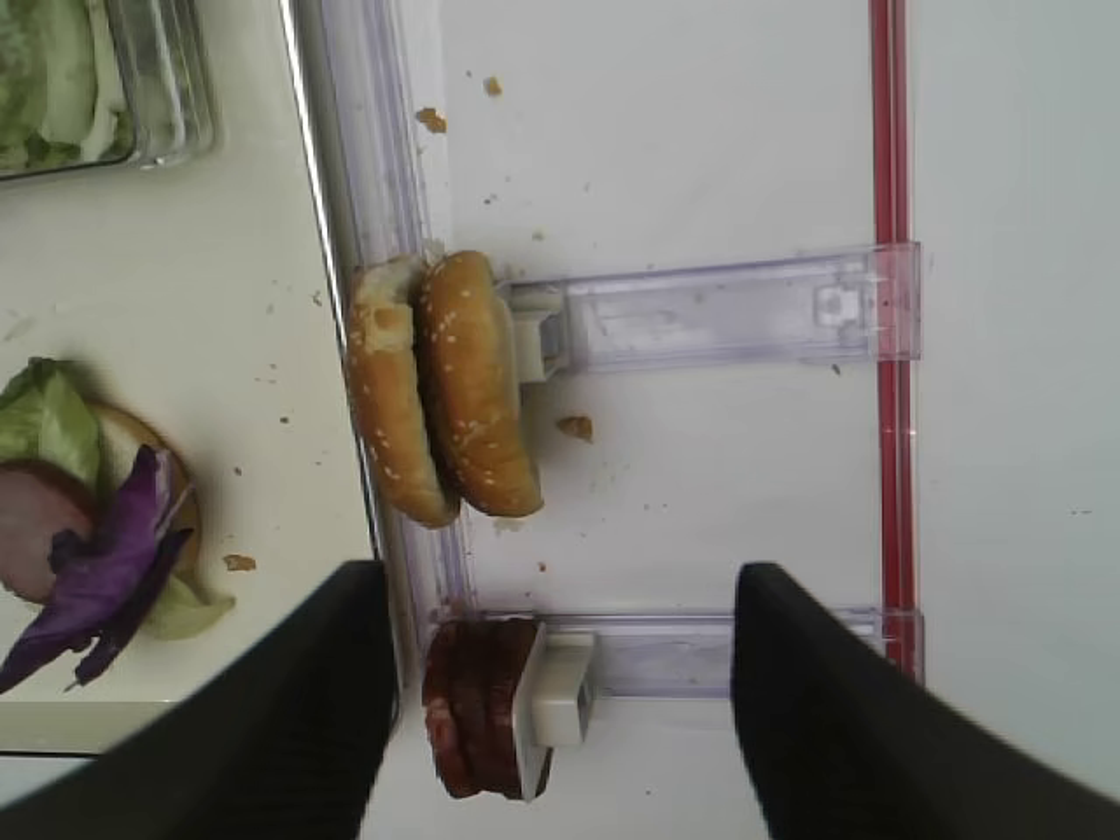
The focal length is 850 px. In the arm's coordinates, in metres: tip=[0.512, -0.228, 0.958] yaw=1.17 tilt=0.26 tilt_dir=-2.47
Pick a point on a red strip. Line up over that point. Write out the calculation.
Red strip: pixel (900, 538)
Going straight down, the gripper lands at: (682, 354)
Offset right in the picture ≈ 0.078 m
Offset up in the picture ≈ -0.061 m
Picture right, in the arm's axes = (cos(yaw), sin(yaw)) = (cos(1.17), sin(1.17)) = (0.390, 0.921)
Picture up, in the arm's axes = (-sin(yaw), cos(yaw)) = (-0.921, 0.390)
Move = offset right · picture right + offset up · picture up = 0.078 · (0.390, 0.921) + (-0.061) · (-0.921, 0.390) = (0.087, 0.048) m
Target = tip + move = (0.512, -0.228) + (0.087, 0.048) = (0.599, -0.180) m
Length of the move = √(0.087² + 0.048²) = 0.099 m
Lined up to begin with (within 0.02 m)? 0.099 ≥ 0.02, so no
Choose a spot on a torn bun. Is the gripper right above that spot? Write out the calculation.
Torn bun: pixel (464, 349)
Going straight down, the gripper lands at: (682, 354)
Offset right in the picture ≈ -0.052 m
Offset up in the picture ≈ 0.016 m
Picture right, in the arm's axes = (cos(yaw), sin(yaw)) = (cos(1.17), sin(1.17)) = (0.390, 0.921)
Picture up, in the arm's axes = (-sin(yaw), cos(yaw)) = (-0.921, 0.390)
Move = offset right · picture right + offset up · picture up = -0.052 · (0.390, 0.921) + 0.016 · (-0.921, 0.390) = (-0.035, -0.042) m
Target = tip + move = (0.512, -0.228) + (-0.035, -0.042) = (0.477, -0.270) m
Length of the move = √((-0.035)² + (-0.042)²) = 0.055 m
Lined up (within 0.02 m)? 0.055 ≥ 0.02, so no
